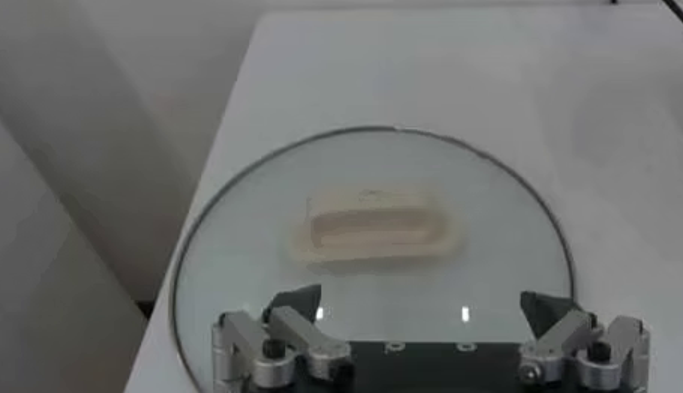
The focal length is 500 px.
- Taking depth into account, what's the distance between the spot at (263, 180) and the spot at (580, 368)?
a) 2.5 inches b) 7.1 inches c) 12.0 inches d) 4.2 inches
- c)
- Tell me the distance from the viewpoint to the spot at (30, 362).
a) 14.5 inches b) 24.7 inches
- b)
- What is the distance between the camera and the spot at (263, 180)?
a) 29.8 inches b) 16.1 inches c) 8.8 inches d) 54.8 inches
- b)
